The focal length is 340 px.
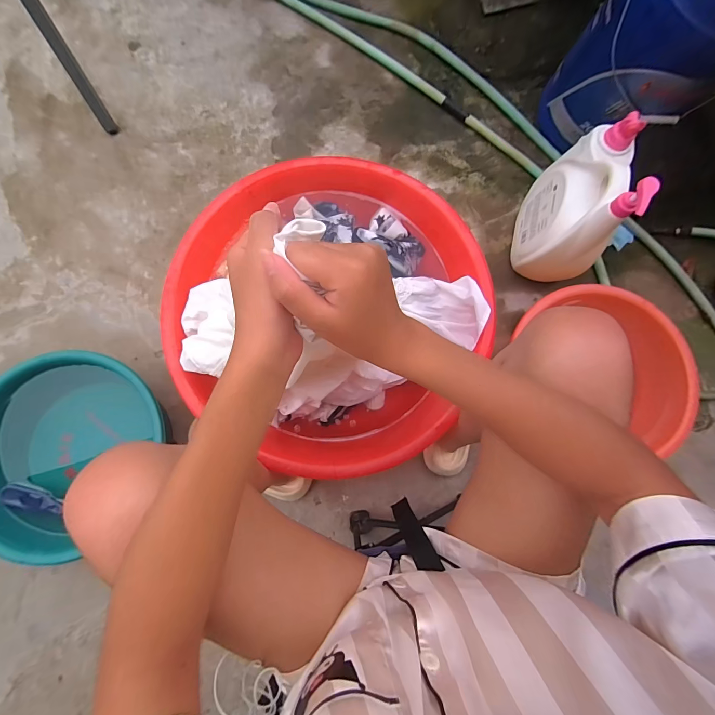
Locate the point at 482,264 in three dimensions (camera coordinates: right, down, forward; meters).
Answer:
(0.228, -0.169, 0.613)

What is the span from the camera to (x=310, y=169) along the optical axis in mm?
644

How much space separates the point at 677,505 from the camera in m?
0.222

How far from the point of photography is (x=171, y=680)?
208mm

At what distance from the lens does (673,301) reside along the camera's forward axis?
80.9 cm

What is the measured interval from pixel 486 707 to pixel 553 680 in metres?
0.060

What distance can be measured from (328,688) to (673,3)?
39.22 inches

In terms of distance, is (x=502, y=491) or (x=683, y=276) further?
(x=683, y=276)

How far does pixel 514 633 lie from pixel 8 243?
116.3cm

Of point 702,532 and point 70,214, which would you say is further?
point 70,214

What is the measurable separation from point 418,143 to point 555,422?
847 millimetres

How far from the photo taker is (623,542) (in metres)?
0.234

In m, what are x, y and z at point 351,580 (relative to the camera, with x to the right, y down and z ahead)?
(-0.007, 0.259, 0.391)

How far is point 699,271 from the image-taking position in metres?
0.825

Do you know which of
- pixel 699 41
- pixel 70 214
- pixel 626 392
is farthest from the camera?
pixel 70 214

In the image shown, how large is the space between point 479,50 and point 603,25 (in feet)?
0.963

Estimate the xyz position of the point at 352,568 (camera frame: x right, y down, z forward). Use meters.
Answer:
(-0.007, 0.253, 0.403)

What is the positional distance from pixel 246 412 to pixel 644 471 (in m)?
0.287

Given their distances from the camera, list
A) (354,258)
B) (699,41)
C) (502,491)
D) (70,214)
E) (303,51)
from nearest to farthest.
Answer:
1. (354,258)
2. (502,491)
3. (699,41)
4. (70,214)
5. (303,51)

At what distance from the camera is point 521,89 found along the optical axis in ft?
2.877

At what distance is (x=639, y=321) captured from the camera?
0.680 metres

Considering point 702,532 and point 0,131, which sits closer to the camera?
point 702,532

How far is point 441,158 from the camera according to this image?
2.804ft
